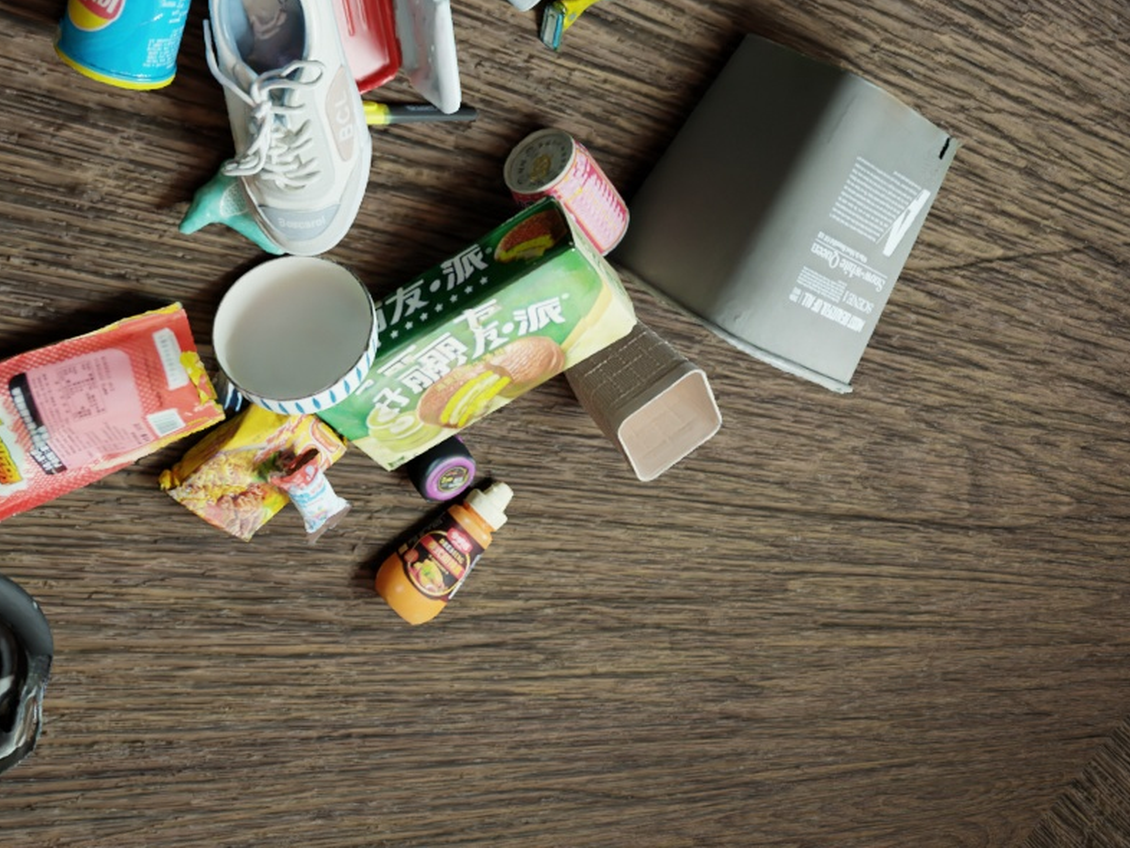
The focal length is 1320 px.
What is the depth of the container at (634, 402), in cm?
114.7
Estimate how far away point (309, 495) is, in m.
1.02
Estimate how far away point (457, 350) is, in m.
0.98
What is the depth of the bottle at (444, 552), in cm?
118.8
